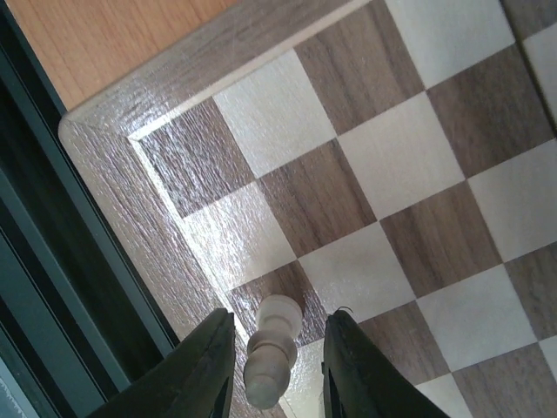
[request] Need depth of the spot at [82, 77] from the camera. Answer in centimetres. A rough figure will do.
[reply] It's about 14 cm away.
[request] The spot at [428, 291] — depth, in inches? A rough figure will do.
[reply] 5 in from the camera.
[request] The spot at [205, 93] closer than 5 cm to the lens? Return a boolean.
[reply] False
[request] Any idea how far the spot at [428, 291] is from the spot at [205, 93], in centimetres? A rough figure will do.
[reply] 10 cm
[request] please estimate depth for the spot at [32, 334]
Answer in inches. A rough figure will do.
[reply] About 7 in.
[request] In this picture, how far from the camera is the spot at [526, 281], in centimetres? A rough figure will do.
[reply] Somewhere near 11 cm.
